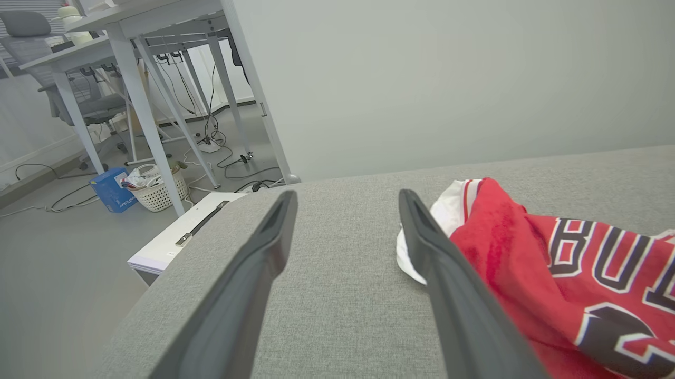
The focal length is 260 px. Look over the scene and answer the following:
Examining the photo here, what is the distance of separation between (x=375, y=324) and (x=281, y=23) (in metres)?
0.574

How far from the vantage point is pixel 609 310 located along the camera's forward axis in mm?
151

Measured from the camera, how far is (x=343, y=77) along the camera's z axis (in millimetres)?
570

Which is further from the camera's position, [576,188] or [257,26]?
[257,26]

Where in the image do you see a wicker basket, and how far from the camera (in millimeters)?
(155,190), 1194 millimeters

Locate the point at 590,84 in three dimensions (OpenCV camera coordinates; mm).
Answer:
(493, -191, 477)

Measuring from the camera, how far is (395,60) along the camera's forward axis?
0.529m

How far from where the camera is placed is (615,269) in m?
0.169

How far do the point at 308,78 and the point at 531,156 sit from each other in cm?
53.6

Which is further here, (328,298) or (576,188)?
(576,188)

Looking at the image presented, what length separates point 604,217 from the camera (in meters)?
0.245

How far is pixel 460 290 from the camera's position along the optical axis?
6.4 cm

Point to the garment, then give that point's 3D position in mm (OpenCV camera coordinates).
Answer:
(553, 273), at (150, 64, 174)

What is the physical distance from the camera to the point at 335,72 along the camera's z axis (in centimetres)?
56.7

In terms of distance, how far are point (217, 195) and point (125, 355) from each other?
70.2cm

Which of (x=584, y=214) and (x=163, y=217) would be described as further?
(x=163, y=217)

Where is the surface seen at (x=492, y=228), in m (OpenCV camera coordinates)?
(0.116, 0.035, 0.190)

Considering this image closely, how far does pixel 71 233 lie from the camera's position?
49.36 inches

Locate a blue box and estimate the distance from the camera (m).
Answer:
(111, 189), 1.265 m

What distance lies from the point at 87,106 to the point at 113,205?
1.074 m
